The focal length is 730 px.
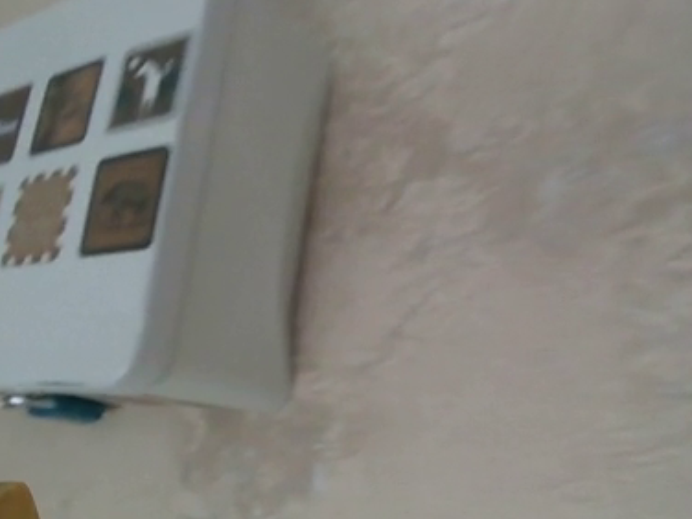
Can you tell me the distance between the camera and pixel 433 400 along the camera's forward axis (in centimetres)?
26.4

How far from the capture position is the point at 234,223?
0.278 m

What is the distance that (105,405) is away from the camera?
368 millimetres

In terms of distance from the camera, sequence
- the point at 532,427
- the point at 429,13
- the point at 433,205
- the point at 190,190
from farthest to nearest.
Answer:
1. the point at 429,13
2. the point at 433,205
3. the point at 190,190
4. the point at 532,427

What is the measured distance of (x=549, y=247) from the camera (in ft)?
0.839

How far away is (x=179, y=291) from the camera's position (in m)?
0.254

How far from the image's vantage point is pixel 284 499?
0.953ft

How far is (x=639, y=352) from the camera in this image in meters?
0.227

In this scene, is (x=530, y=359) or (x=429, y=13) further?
(x=429, y=13)

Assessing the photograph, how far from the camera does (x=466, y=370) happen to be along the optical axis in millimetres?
260

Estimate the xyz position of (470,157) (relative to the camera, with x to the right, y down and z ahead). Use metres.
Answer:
(0.050, -0.041, 0.287)

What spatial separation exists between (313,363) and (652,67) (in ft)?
0.570

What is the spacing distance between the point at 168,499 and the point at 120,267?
0.415ft

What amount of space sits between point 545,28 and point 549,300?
113 mm

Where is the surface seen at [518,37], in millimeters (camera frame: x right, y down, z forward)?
(71, -91, 291)

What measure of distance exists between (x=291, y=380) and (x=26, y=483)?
0.179 metres

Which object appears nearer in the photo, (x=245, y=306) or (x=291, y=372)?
(x=245, y=306)

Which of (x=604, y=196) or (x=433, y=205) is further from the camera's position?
(x=433, y=205)

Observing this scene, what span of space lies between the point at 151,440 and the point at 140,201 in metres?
0.136

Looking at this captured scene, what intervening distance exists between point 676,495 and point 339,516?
4.82 inches

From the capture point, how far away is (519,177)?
10.69 inches

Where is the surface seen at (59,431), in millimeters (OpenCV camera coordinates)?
(-148, 89, 386)

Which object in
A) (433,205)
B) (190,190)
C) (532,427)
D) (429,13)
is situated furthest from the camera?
(429,13)
